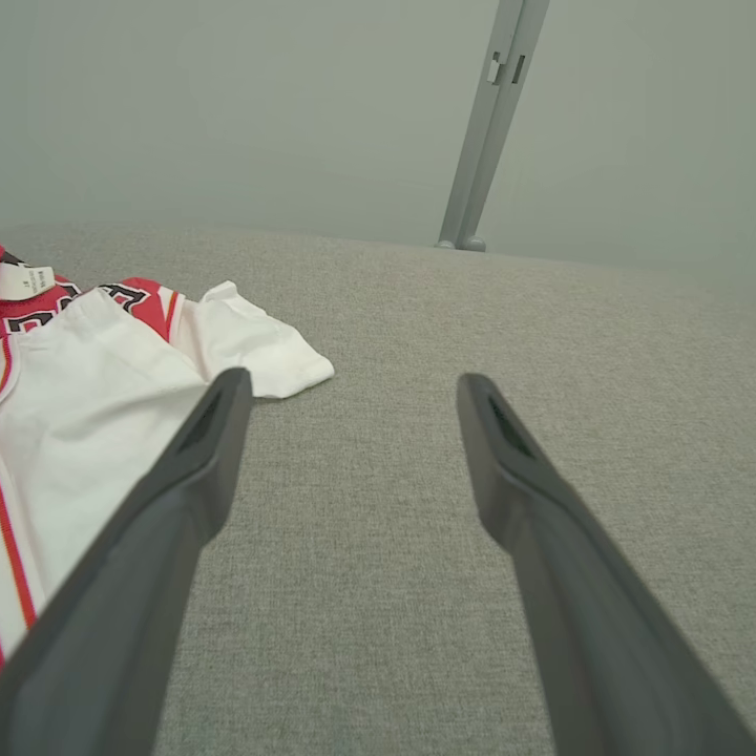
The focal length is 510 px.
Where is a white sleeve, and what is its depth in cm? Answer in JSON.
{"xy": [228, 334], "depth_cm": 29.1}
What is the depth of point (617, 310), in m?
0.41
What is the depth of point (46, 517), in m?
0.19
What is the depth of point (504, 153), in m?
0.73
